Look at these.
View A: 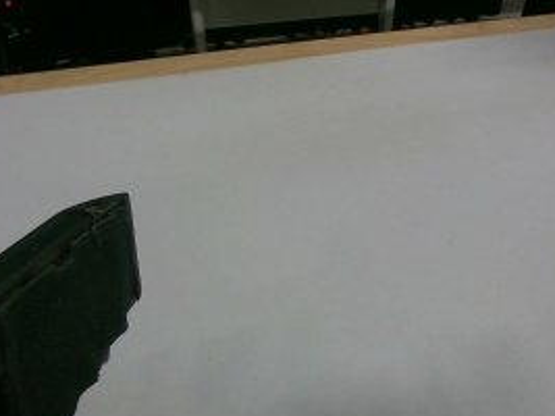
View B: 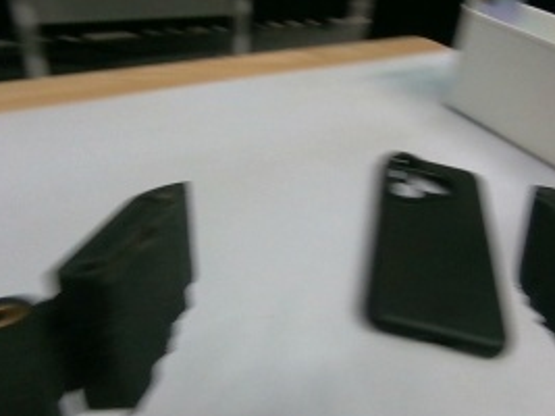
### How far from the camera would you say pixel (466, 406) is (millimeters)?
approx. 198 millimeters

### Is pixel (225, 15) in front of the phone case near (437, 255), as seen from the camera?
no

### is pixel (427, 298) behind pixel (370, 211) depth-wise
no

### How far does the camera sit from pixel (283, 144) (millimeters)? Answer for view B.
approx. 357 millimeters

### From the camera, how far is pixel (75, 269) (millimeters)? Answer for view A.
approx. 72 millimeters

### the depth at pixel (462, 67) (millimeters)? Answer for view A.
approx. 386 millimeters

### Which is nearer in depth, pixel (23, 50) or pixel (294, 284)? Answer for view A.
pixel (294, 284)

